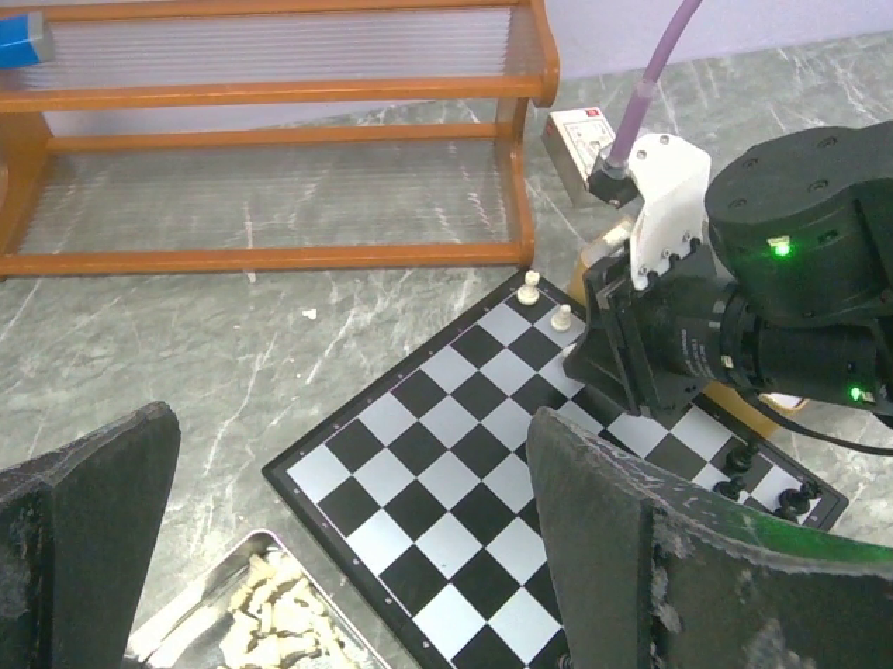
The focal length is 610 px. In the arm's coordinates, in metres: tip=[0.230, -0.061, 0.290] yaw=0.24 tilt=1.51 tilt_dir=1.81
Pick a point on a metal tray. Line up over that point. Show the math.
Metal tray: pixel (176, 640)
Where the gripper would land: (375, 628)
Offset right in the picture ≈ -0.125 m
Offset up in the picture ≈ -0.006 m
Picture right, in the arm's axes = (cos(yaw), sin(yaw)) = (cos(0.24), sin(0.24)) = (0.971, 0.238)
Picture up, in the arm's axes = (-sin(yaw), cos(yaw)) = (-0.238, 0.971)
Move = offset right · picture right + offset up · picture up = -0.125 · (0.971, 0.238) + (-0.006) · (-0.238, 0.971) = (-0.120, -0.036) m
Target = tip + move = (0.230, -0.061) + (-0.120, -0.036) = (0.110, -0.097) m
Distance to move = √((-0.120)² + (-0.036)²) = 0.125 m
Lined up before the move (within 0.02 m)? 0.125 ≥ 0.02, so no
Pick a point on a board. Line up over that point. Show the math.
Board: pixel (400, 481)
Where the gripper would land: (375, 628)
Offset right in the picture ≈ 0.016 m
Offset up in the picture ≈ 0.092 m
Picture right, in the arm's axes = (cos(yaw), sin(yaw)) = (cos(0.24), sin(0.24)) = (0.971, 0.238)
Picture up, in the arm's axes = (-sin(yaw), cos(yaw)) = (-0.238, 0.971)
Move = offset right · picture right + offset up · picture up = 0.016 · (0.971, 0.238) + 0.092 · (-0.238, 0.971) = (-0.006, 0.093) m
Target = tip + move = (0.230, -0.061) + (-0.006, 0.093) = (0.224, 0.032) m
Distance to move = √((-0.006)² + 0.093²) = 0.093 m
Lined up before the move (within 0.02 m)? 0.093 ≥ 0.02, so no
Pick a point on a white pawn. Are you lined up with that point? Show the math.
White pawn: pixel (528, 294)
Where the gripper would land: (375, 628)
Offset right in the picture ≈ 0.123 m
Offset up in the picture ≈ 0.247 m
Picture right, in the arm's axes = (cos(yaw), sin(yaw)) = (cos(0.24), sin(0.24)) = (0.971, 0.238)
Picture up, in the arm's axes = (-sin(yaw), cos(yaw)) = (-0.238, 0.971)
Move = offset right · picture right + offset up · picture up = 0.123 · (0.971, 0.238) + 0.247 · (-0.238, 0.971) = (0.061, 0.269) m
Target = tip + move = (0.230, -0.061) + (0.061, 0.269) = (0.291, 0.208) m
Distance to move = √(0.061² + 0.269²) = 0.276 m
Lined up (within 0.02 m)? 0.276 ≥ 0.02, so no
